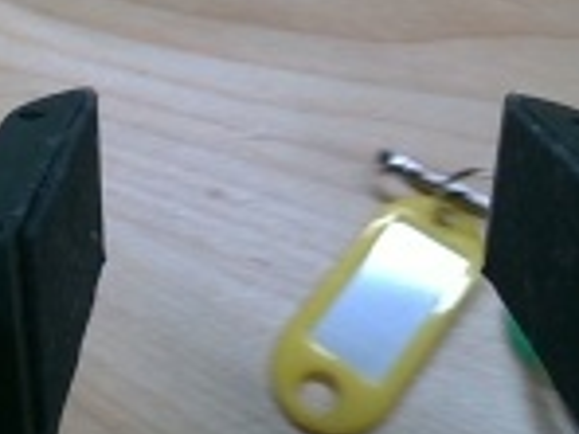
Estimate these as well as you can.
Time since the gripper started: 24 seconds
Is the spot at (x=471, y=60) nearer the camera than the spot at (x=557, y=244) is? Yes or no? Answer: no
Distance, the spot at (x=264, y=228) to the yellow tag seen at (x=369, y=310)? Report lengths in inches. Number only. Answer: 1.0
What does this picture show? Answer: A yellow plastic key tag with a pale label and a metal piece at one end lies on a light wooden surface between two dark gripper fingers, with a bit of something green partly hidden at the right.
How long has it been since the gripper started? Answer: 24 seconds
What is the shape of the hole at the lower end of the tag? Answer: The hole is round.
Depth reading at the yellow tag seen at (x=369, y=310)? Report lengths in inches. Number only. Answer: 6.0
